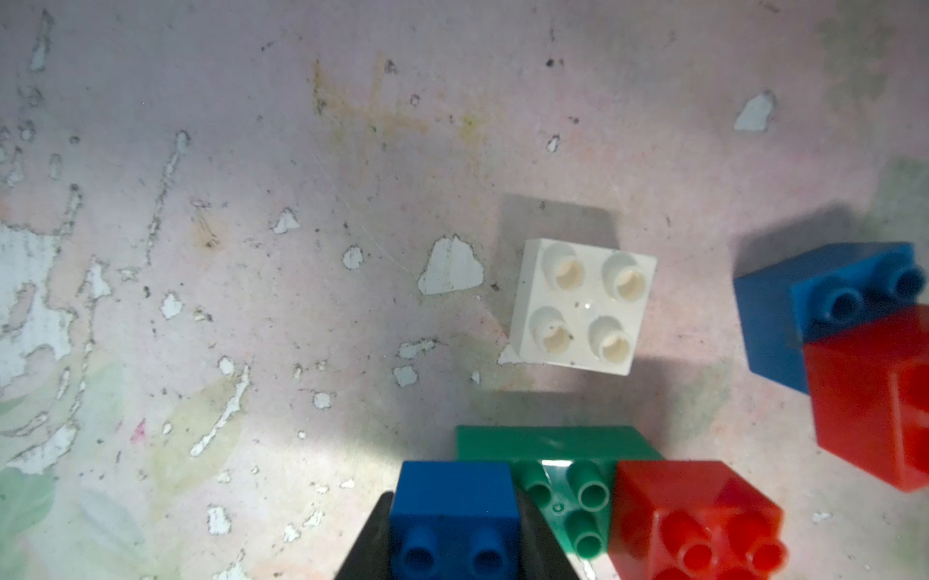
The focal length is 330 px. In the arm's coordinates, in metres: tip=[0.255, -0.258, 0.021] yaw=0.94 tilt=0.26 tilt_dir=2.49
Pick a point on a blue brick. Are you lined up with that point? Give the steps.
Blue brick: pixel (456, 512)
Spot straight below the gripper: (455, 495)
Gap right in the image ≈ 0.000 m
Gap up in the image ≈ 0.012 m, after correcting for the viewing angle (in raw pixels, the point is below the landing spot)
Image right, in the arm's axes = (cos(yaw), sin(yaw)) = (cos(0.94), sin(0.94)) = (0.590, 0.808)
Image up, in the arm's axes = (-sin(yaw), cos(yaw)) = (-0.808, 0.590)
Move = gap right × image right + gap up × image up = 0.000 × (0.590, 0.808) + 0.012 × (-0.808, 0.590) = (-0.010, 0.007) m
Target = tip + move = (0.255, -0.258) + (-0.010, 0.007) = (0.245, -0.251) m
Distance to move = √((-0.010)² + 0.007²) = 0.012 m
Lined up (within 0.02 m)? 0.012 < 0.02, so yes
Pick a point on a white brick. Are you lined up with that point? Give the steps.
White brick: pixel (584, 306)
Spot straight below the gripper: (455, 495)
Gap right in the image ≈ 0.034 m
Gap up in the image ≈ 0.052 m
Image right, in the arm's axes = (cos(yaw), sin(yaw)) = (cos(0.94), sin(0.94)) = (0.590, 0.808)
Image up, in the arm's axes = (-sin(yaw), cos(yaw)) = (-0.808, 0.590)
Move = gap right × image right + gap up × image up = 0.034 × (0.590, 0.808) + 0.052 × (-0.808, 0.590) = (-0.022, 0.058) m
Target = tip + move = (0.255, -0.258) + (-0.022, 0.058) = (0.233, -0.200) m
Distance to move = √((-0.022)² + 0.058²) = 0.062 m
Lined up (within 0.02 m)? 0.062 ≥ 0.02, so no
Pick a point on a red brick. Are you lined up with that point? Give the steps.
Red brick: pixel (695, 517)
Spot straight below the gripper: (455, 495)
Gap right in the image ≈ 0.056 m
Gap up in the image ≈ 0.008 m, after correcting for the viewing angle (in raw pixels, the point is below the landing spot)
Image right, in the arm's axes = (cos(yaw), sin(yaw)) = (cos(0.94), sin(0.94)) = (0.590, 0.808)
Image up, in the arm's axes = (-sin(yaw), cos(yaw)) = (-0.808, 0.590)
Move = gap right × image right + gap up × image up = 0.056 × (0.590, 0.808) + 0.008 × (-0.808, 0.590) = (0.027, 0.050) m
Target = tip + move = (0.255, -0.258) + (0.027, 0.050) = (0.282, -0.208) m
Distance to move = √(0.027² + 0.050²) = 0.057 m
Lined up (within 0.02 m)? 0.057 ≥ 0.02, so no
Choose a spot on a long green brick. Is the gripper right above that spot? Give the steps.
Long green brick: pixel (553, 441)
Spot straight below the gripper: (455, 495)
Gap right in the image ≈ 0.030 m
Gap up in the image ≈ 0.012 m
Image right, in the arm's axes = (cos(yaw), sin(yaw)) = (cos(0.94), sin(0.94)) = (0.590, 0.808)
Image up, in the arm's axes = (-sin(yaw), cos(yaw)) = (-0.808, 0.590)
Move = gap right × image right + gap up × image up = 0.030 × (0.590, 0.808) + 0.012 × (-0.808, 0.590) = (0.008, 0.031) m
Target = tip + move = (0.255, -0.258) + (0.008, 0.031) = (0.263, -0.227) m
Distance to move = √(0.008² + 0.031²) = 0.032 m
Lined up (within 0.02 m)? 0.032 ≥ 0.02, so no
